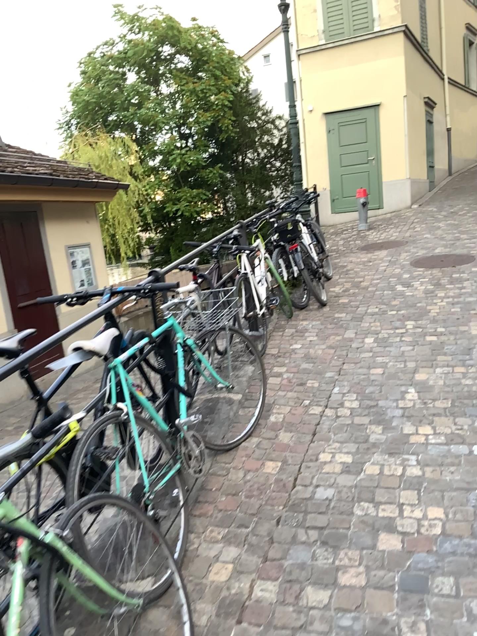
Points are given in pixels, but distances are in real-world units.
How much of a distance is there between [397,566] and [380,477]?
1.89ft

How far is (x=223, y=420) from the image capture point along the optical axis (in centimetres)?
317

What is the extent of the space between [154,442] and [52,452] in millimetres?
477

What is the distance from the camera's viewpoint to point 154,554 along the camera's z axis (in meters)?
2.08

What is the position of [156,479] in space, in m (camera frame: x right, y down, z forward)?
(-0.33, 0.65, 2.11)

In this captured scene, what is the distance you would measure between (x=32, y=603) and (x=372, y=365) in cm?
269

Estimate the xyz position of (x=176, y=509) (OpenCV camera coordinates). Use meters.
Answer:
(-0.28, 0.85, 2.34)

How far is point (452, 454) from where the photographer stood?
8.50 feet

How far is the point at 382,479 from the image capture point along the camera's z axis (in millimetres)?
2457

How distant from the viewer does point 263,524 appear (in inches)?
89.7

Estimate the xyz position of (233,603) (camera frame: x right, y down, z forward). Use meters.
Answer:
(-0.02, 1.02, 1.88)

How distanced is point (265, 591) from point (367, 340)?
2656mm

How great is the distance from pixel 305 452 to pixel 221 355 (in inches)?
29.2

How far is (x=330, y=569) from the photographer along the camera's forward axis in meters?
1.97

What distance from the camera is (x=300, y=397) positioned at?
343 cm

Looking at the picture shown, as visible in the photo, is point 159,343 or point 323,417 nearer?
point 159,343

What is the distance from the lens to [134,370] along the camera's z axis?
2311 millimetres

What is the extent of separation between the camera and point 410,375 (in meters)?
3.55

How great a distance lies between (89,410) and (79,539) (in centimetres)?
45
